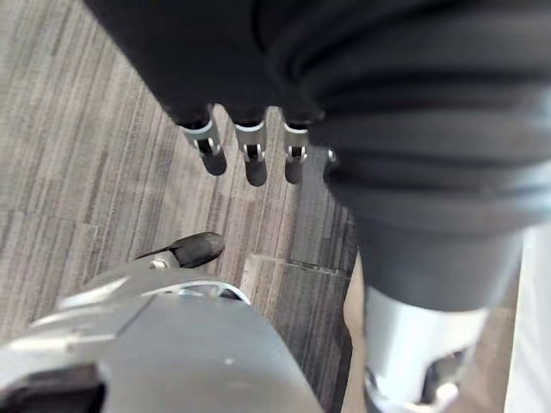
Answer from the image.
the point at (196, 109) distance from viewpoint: 10.3 centimetres
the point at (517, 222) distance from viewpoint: 4.6 centimetres
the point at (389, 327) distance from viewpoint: 6.2 centimetres
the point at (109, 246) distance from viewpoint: 50.4 centimetres
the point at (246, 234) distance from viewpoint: 57.9 centimetres
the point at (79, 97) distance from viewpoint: 50.0 centimetres
